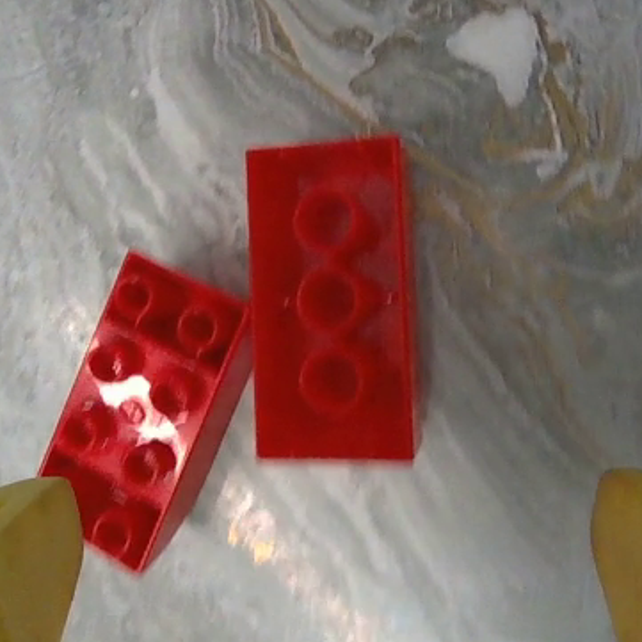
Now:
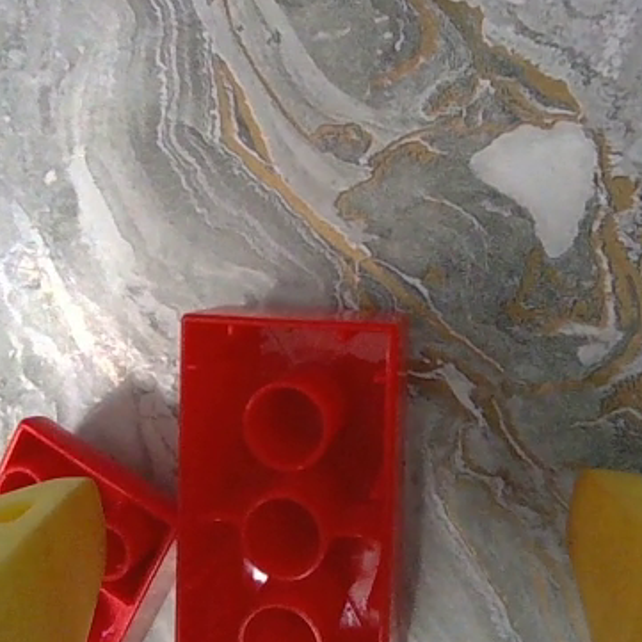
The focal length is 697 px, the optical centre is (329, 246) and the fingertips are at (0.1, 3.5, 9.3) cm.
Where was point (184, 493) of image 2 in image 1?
[254, 281]
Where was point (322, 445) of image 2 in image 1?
[353, 232]
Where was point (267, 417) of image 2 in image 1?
[311, 217]
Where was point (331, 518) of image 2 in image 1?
[362, 287]
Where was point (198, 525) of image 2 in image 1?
[265, 301]
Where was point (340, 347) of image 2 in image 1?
[360, 161]
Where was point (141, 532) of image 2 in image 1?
[224, 320]
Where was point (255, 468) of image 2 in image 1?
[304, 257]
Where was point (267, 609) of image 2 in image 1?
[319, 356]
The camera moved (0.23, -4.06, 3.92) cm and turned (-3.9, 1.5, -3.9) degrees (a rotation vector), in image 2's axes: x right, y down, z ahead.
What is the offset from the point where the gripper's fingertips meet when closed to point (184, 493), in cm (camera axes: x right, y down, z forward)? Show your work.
In image 1: (254, 281)
Lens distortion: small
Corrected for the turn = (254, 281) rotated by (3.9, -1.5, 3.9) degrees = (235, 228)
Parallax in y = 228 - 493 = -265 px
Pixels from centre = 228 - 246 = -18 px
Depth = (focal length * move down - pixels from centre * move ahead) / parallax = (697 * (-4.06) - (-18) * 3.92) / (-265) = (-2829.82 - (-70.56)) / (-265) = -2759.26 / (-265) = 10.4 cm
Right of the camera = (x - centre x) * depth / focal length = (184 - 329) * 10.4 / 697 = -2.2 cm
Down from the camera = (y - centre y) * depth / focal length = (493 - 246) * 10.4 / 697 = 3.7 cm
Offset = (right, down, depth) - fingertips = (-2.2, 3.7, 10.4) - (0.1, 3.5, 9.3) = (-2.3, 0.2, 1.1) cm
Is that point where the fingertips would close? maybe
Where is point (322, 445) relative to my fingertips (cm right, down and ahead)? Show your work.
In image 1: (353, 232)
Lens distortion: small
Corrected for the turn = (353, 232) rotated by (3.9, -1.5, 3.9) degrees = (337, 186)
Parallax in y = 186 - 445 = -259 px
Pixels from centre = 186 - 246 = -60 px
Depth = (focal length * move down - pixels from centre * move ahead) / parallax = (697 * (-4.06) - (-60) * 3.92) / (-259) = (-2829.82 - (-235.2)) / (-259) = -2594.62 / (-259) = 10.0 cm
Right of the camera = (x - centre x) * depth / focal length = (322 - 329) * 10.0 / 697 = -0.1 cm
Down from the camera = (y - centre y) * depth / focal length = (445 - 246) * 10.0 / 697 = 2.9 cm
Offset = (right, down, depth) - fingertips = (-0.1, 2.9, 10.0) - (0.1, 3.5, 9.3) = (-0.2, -0.6, 0.7) cm
Is that point where the fingertips would close? maybe
